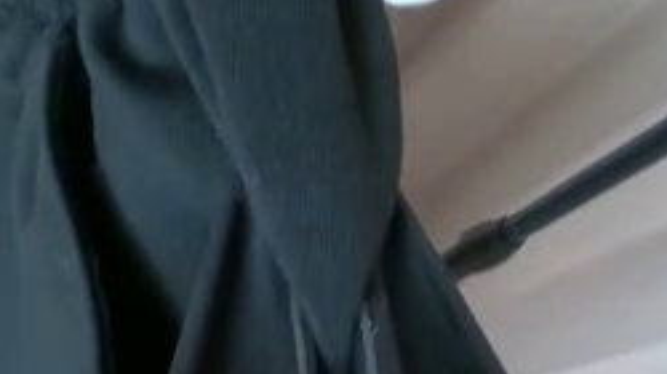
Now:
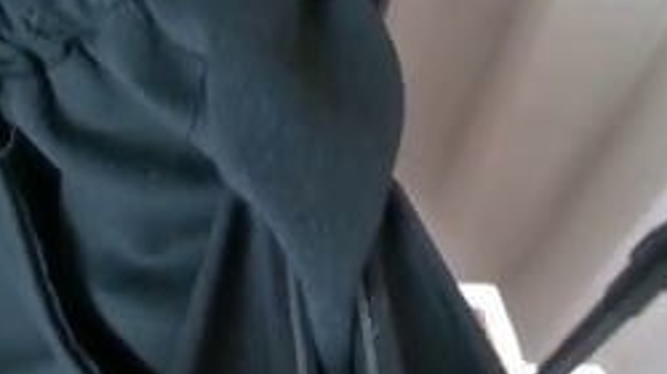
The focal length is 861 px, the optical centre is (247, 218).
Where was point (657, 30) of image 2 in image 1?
[566, 59]
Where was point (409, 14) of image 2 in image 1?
out of view
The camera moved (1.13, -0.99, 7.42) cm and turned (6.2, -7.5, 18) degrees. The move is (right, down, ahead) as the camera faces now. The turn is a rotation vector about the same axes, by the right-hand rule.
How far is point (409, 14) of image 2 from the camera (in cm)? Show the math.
Same point in image 1: out of view, so can't triangulate
Depth by eye ≈ 107.9 cm
